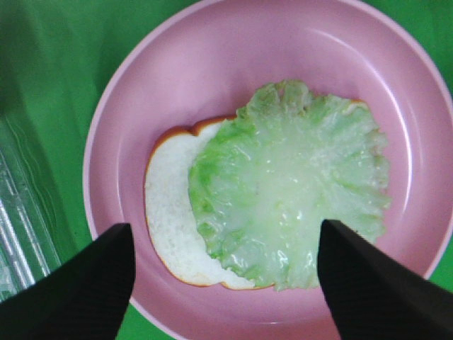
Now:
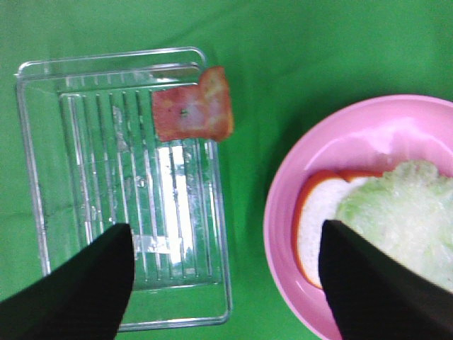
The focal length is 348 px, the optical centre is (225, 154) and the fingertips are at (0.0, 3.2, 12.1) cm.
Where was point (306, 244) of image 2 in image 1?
[161, 233]
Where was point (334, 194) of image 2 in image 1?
[182, 156]
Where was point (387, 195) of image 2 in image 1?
[248, 139]
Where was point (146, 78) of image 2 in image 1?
out of view
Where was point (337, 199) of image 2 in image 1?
[187, 162]
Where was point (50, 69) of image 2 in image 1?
out of view
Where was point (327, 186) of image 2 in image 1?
[169, 148]
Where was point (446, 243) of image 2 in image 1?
[344, 182]
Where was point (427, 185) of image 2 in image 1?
[299, 114]
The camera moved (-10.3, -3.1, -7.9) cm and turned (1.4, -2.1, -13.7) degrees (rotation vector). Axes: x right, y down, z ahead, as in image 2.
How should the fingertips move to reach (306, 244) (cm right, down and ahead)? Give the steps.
Same point in image 1: (161, 233)
Lens distortion: small
Corrected for the turn = (161, 233) rotated by (-1.4, 2.1, 13.7) degrees = (156, 225)
Parallax in x = 156 − 306 = -150 px
Pixels from centre = 156 − 225 = -69 px
Depth = (focal length × move right − pixels from centre × move ahead) ÷ parallax = (348 × (-10.3) − (-69) × (-7.9)) ÷ (-150) = (-3584.4 − 545.1) ÷ (-150) = -4129.5 ÷ (-150) = 27.5 cm
Right of the camera = (x − centre x) × depth ÷ focal length = (306 − 225) × 27.5 ÷ 348 = 6.4 cm
Down from the camera = (y − centre y) × depth ÷ focal length = (244 − 154) × 27.5 ÷ 348 = 7.1 cm
From the fingertips = (right, down, depth) − fingertips = (6.4, 7.1, 27.5) − (0.0, 3.2, 12.1) = (6.4, 3.9, 15.4) cm
Would closing now pinch that exact spot? no
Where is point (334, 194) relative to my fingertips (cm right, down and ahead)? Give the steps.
Same point in image 1: (182, 156)
Lens distortion: small
Corrected for the turn = (182, 156) rotated by (-1.4, 2.1, 13.7) degrees = (195, 156)
Parallax in x = 195 − 334 = -139 px
Pixels from centre = 195 − 225 = -30 px
Depth = (focal length × move right − pixels from centre × move ahead) ÷ parallax = (348 × (-10.3) − (-30) × (-7.9)) ÷ (-139) = (-3584.4 − 237) ÷ (-139) = -3821.4 ÷ (-139) = 27.5 cm
Right of the camera = (x − centre x) × depth ÷ focal length = (334 − 225) × 27.5 ÷ 348 = 8.6 cm
Down from the camera = (y − centre y) × depth ÷ focal length = (194 − 154) × 27.5 ÷ 348 = 3.2 cm
From the fingertips = (right, down, depth) − fingertips = (8.6, 3.2, 27.5) − (0.0, 3.2, 12.1) = (8.6, 0.0, 15.4) cm
Would closing now pinch that exact spot? no
